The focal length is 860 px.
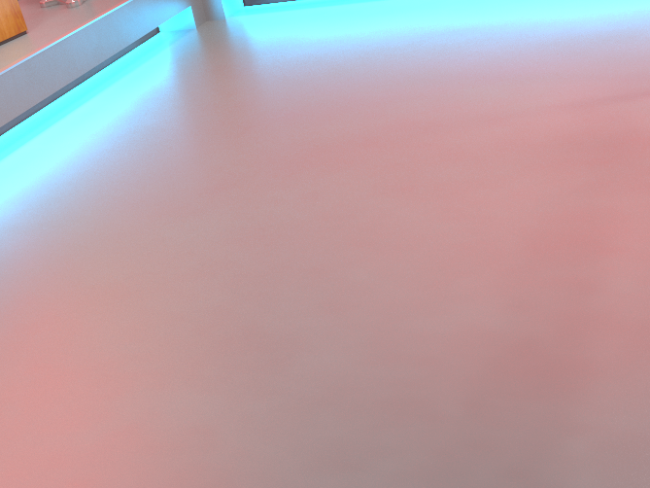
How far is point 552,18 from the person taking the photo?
2.96 meters

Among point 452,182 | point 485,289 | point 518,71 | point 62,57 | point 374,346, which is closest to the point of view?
point 374,346

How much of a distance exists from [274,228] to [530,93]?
2.89ft

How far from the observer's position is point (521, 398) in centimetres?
132

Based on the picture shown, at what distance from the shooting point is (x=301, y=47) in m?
3.25

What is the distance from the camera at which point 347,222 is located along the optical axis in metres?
1.94

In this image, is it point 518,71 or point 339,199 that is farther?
point 518,71

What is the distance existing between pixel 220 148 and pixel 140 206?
1.19 feet

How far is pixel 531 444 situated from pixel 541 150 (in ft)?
3.32

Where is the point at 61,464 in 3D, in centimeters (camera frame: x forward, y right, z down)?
(137, -43, 36)

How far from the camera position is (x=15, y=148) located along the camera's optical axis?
285 centimetres

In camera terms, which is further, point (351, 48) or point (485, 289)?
point (351, 48)

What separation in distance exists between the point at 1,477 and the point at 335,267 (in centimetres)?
76

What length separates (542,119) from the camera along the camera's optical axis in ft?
7.35

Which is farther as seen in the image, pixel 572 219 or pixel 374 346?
pixel 572 219

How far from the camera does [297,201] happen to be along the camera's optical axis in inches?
81.8

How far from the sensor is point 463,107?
2.41 m

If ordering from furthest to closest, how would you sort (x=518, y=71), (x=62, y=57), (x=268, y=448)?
(x=62, y=57), (x=518, y=71), (x=268, y=448)

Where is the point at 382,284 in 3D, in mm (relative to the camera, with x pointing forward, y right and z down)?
(1681, 111, 79)

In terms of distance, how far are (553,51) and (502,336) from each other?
147cm

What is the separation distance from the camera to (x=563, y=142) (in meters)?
2.10

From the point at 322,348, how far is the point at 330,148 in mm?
919

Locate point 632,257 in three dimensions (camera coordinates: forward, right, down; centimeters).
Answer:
(161, 56, 3)
